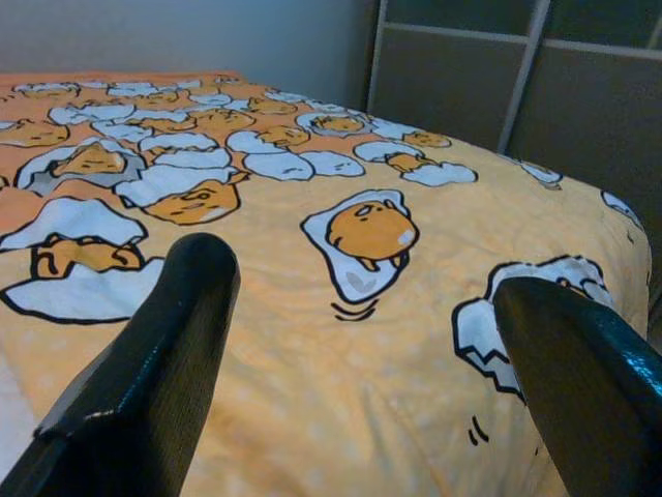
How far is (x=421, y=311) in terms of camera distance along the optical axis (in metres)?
0.385

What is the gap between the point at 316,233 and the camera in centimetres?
50.0

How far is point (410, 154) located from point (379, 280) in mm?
431

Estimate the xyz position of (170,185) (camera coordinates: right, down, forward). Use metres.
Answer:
(-0.230, -0.090, 0.590)

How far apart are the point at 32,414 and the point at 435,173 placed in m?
0.621

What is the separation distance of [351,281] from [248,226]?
157mm

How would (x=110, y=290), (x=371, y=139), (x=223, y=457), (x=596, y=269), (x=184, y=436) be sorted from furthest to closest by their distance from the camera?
(x=371, y=139)
(x=596, y=269)
(x=110, y=290)
(x=223, y=457)
(x=184, y=436)

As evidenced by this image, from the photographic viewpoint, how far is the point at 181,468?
0.074m

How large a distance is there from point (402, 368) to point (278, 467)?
0.395 feet

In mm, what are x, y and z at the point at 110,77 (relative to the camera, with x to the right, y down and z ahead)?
(-600, -462, 1121)

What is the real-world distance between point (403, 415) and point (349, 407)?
0.042 m

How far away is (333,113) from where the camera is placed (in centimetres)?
101.9

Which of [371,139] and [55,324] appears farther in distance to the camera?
[371,139]

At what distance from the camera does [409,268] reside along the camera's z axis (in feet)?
1.474

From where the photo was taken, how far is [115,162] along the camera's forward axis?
63.9cm

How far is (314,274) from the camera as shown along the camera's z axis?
42.4 cm

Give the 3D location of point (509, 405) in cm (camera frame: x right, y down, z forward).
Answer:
(15.2, 13.5, 36.4)

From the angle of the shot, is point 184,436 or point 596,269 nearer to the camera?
point 184,436

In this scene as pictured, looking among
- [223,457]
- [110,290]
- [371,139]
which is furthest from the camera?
[371,139]

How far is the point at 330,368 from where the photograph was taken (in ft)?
1.049

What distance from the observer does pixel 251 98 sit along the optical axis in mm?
1080

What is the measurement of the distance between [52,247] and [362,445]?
344 millimetres

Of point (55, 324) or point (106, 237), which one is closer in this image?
point (55, 324)
